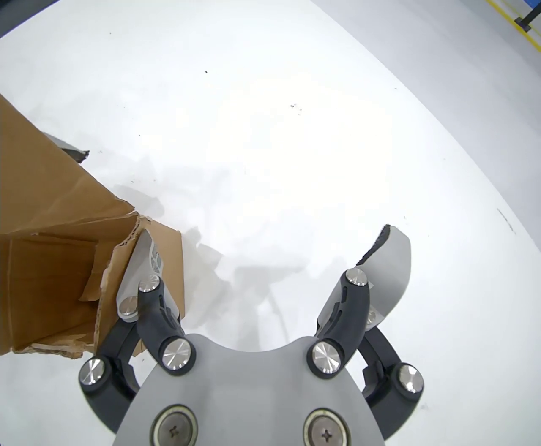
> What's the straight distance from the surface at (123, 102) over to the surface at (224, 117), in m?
0.118 m
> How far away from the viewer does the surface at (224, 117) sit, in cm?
22.1 cm
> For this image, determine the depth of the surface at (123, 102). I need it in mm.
227 mm
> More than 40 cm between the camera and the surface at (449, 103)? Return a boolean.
true
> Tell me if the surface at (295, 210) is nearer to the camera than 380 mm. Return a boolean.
true
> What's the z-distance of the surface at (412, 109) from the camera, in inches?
8.7 in
